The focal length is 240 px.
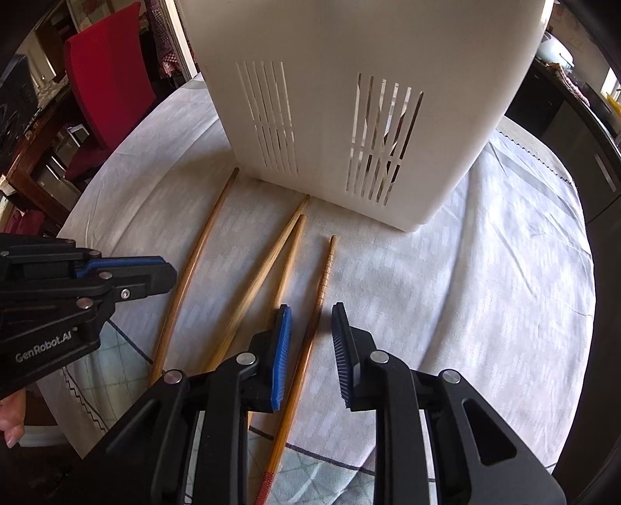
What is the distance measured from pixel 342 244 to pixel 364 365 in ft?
0.266

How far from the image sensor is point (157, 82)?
1.191 m

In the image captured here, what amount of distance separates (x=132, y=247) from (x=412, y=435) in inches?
8.06

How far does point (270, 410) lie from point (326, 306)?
2.76 inches

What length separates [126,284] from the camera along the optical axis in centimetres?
9.0

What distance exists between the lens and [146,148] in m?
0.199

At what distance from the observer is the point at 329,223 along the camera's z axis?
149 mm

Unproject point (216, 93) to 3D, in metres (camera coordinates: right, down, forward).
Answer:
(-0.048, -0.085, 0.097)

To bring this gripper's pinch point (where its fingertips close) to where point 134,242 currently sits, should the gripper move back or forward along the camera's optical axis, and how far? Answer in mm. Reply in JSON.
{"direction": "forward", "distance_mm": 24}

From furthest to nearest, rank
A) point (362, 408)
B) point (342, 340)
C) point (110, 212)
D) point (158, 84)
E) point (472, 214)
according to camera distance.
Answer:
point (158, 84) > point (110, 212) > point (472, 214) > point (342, 340) > point (362, 408)

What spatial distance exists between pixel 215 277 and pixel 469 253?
0.548ft

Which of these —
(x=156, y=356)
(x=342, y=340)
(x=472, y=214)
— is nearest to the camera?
(x=342, y=340)

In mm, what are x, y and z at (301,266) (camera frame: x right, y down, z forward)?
(-4, 6, 140)

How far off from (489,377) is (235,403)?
0.148 metres

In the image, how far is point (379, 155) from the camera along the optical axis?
0.095 m

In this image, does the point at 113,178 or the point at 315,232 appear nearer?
the point at 315,232

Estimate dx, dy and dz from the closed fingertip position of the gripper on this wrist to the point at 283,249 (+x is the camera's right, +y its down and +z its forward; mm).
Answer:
(-16, -41, 15)

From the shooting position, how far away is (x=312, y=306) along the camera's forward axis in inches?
5.14

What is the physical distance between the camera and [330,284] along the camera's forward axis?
0.442 feet

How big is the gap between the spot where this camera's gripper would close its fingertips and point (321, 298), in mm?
15

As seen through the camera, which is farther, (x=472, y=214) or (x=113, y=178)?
(x=113, y=178)

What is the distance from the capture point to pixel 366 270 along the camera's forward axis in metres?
0.136

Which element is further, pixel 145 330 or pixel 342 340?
pixel 145 330

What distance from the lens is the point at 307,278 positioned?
0.137m

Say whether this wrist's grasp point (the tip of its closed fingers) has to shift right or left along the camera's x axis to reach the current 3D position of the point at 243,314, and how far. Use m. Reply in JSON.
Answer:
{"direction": "left", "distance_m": 0.038}

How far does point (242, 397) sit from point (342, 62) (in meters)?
0.118

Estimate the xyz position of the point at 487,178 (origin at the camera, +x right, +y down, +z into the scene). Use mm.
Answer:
(158, -70, 160)
